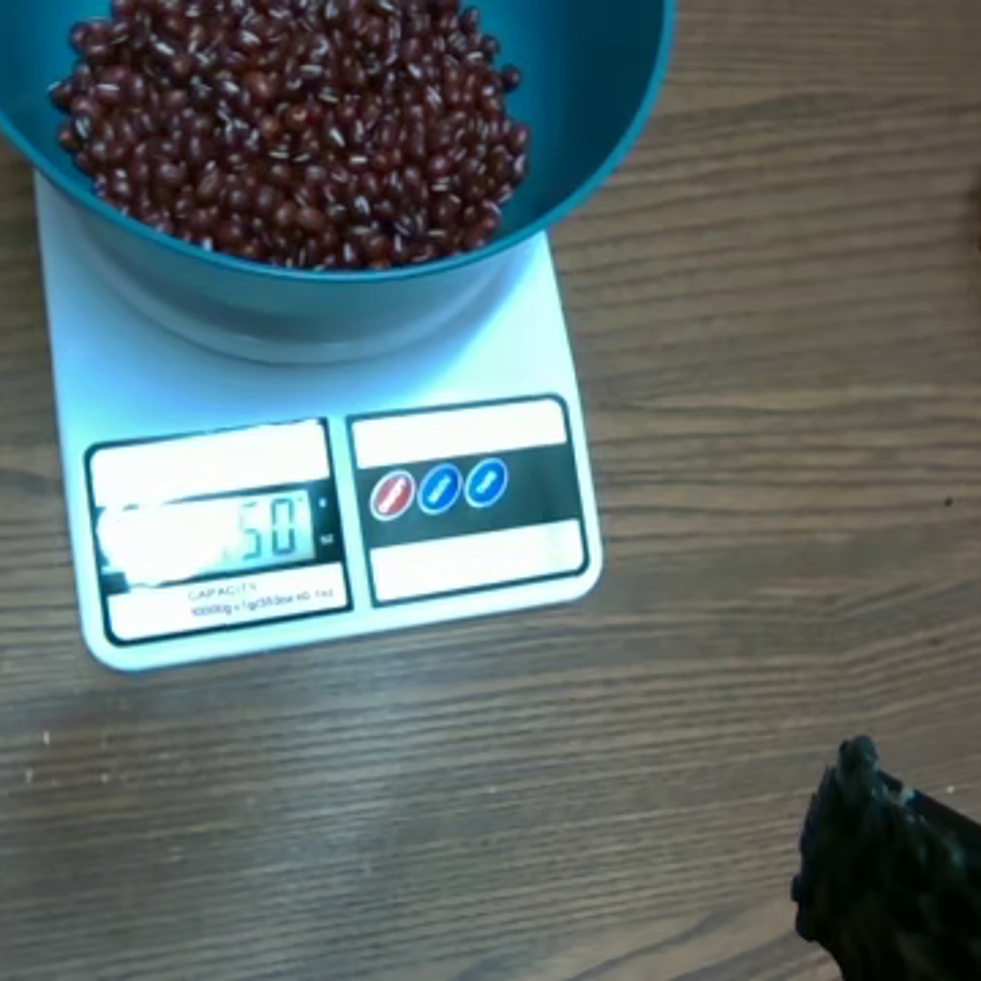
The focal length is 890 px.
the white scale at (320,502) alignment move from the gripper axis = 2 cm to the left / 4 cm down
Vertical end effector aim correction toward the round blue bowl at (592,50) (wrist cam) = Up
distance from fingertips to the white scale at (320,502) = 16 cm
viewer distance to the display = 25 cm
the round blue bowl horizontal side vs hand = Right
